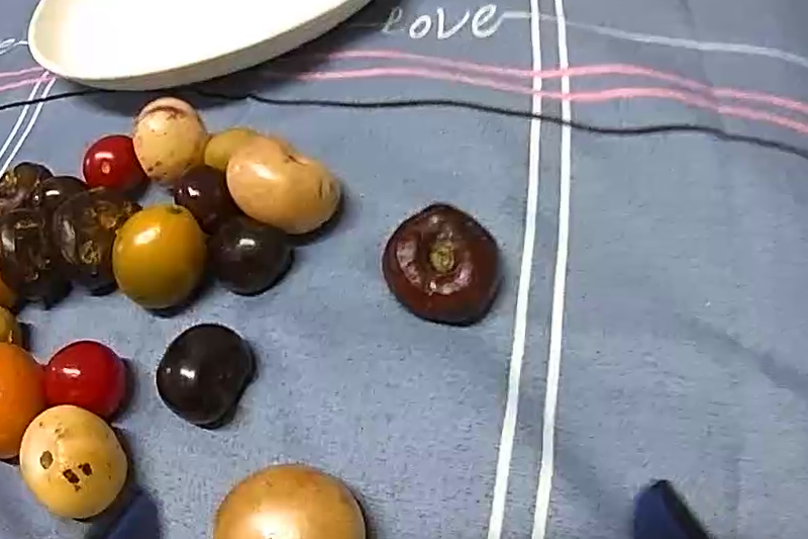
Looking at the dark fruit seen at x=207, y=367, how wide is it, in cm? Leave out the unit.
3.1

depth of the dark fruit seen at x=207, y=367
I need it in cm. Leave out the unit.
20.2

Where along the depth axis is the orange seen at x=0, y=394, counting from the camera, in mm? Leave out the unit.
193

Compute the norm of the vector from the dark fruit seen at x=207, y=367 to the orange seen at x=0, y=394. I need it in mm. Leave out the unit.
83

